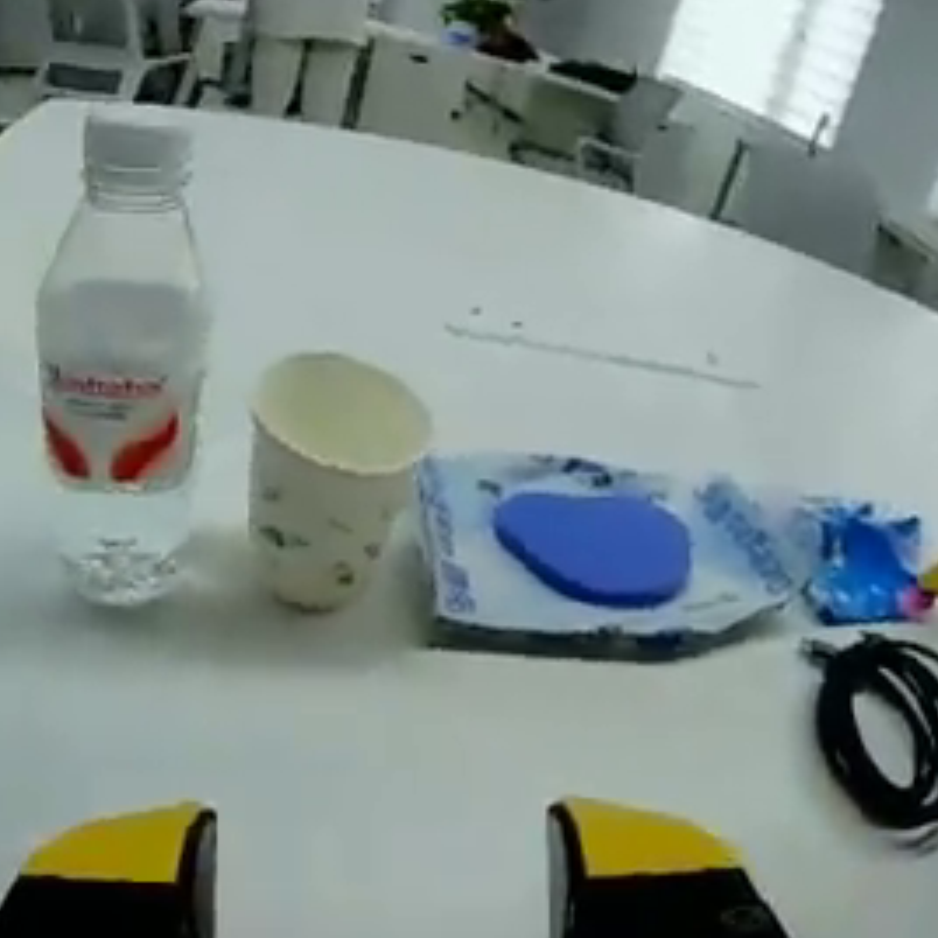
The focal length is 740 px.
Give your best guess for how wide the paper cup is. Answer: 2.3 inches
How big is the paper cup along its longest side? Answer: 3.9 inches
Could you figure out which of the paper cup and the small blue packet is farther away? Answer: The small blue packet
